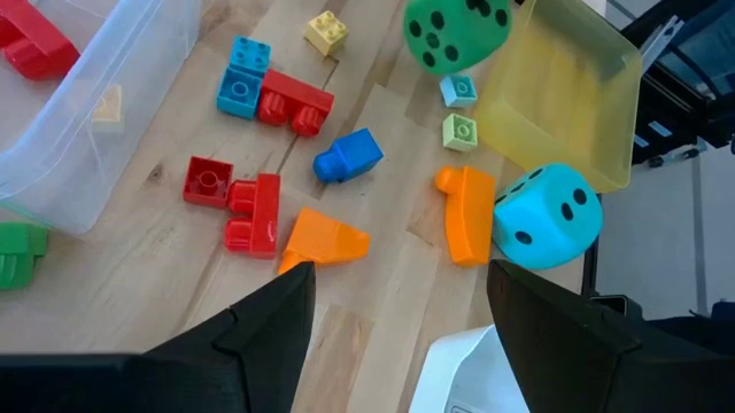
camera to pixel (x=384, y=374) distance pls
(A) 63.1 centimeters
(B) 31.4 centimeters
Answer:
(B) 31.4 centimeters
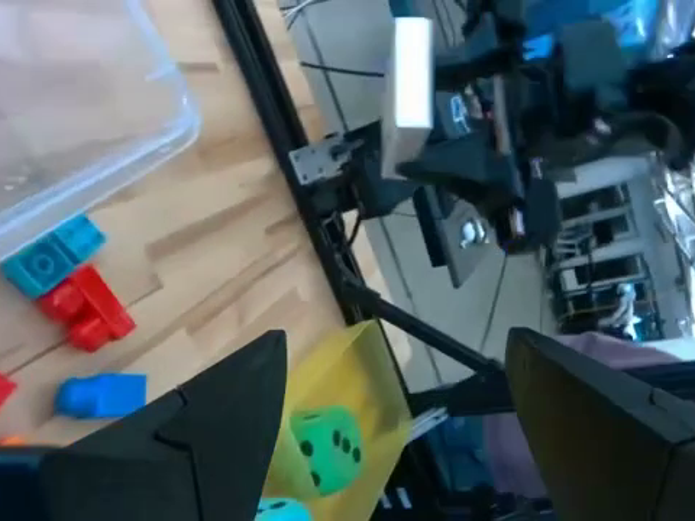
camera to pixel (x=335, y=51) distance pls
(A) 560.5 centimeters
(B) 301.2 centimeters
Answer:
(B) 301.2 centimeters
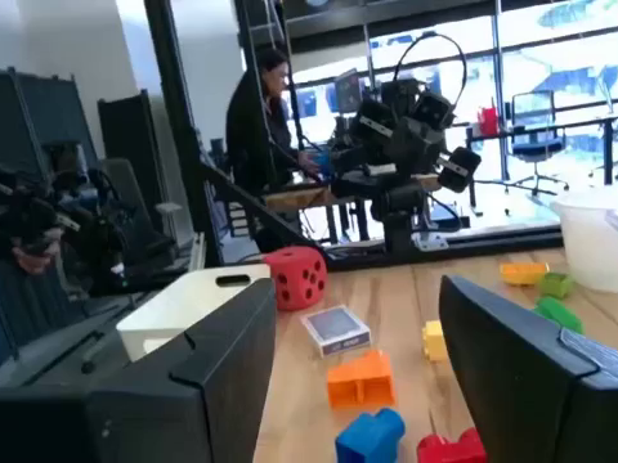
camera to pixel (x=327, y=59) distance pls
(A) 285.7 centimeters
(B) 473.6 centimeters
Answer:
(B) 473.6 centimeters
